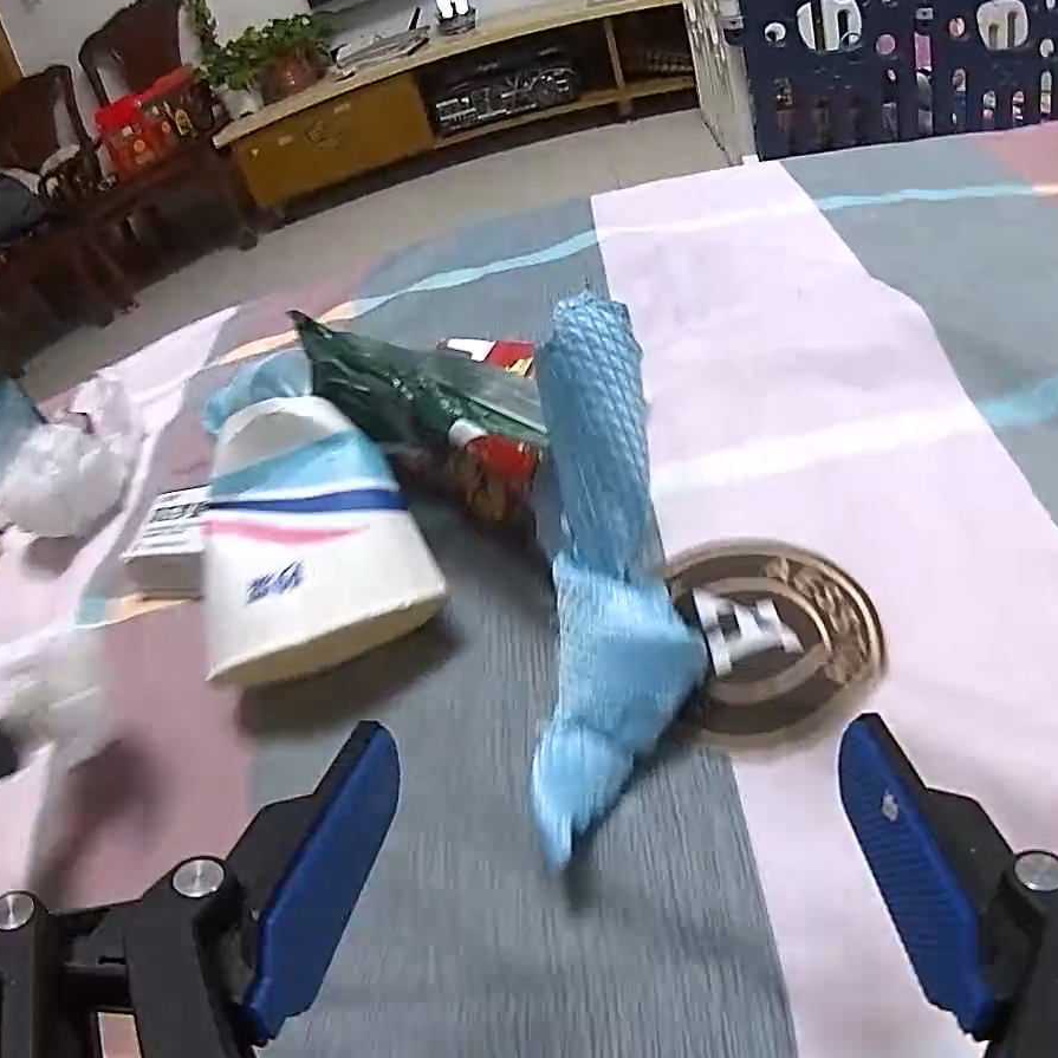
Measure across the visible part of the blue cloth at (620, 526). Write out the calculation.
True size ≈ 12.8 cm
Opposite edges: (617, 799), (624, 307)
Size in the image = √((624 − 617)² + (799 − 307)²) = 492 px
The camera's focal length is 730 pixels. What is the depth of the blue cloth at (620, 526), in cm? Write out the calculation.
Distance from the camera = focal length × true size ÷ size in the image = 730 × 12.8 ÷ 492 = 19.0 cm
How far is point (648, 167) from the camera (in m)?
1.68
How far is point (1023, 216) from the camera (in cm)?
34.8
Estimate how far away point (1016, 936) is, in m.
0.07
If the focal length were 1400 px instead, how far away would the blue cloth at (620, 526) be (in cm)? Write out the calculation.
Distance from the camera = focal length × true size ÷ size in the image = 1400 × 12.8 ÷ 492 = 36.4 cm
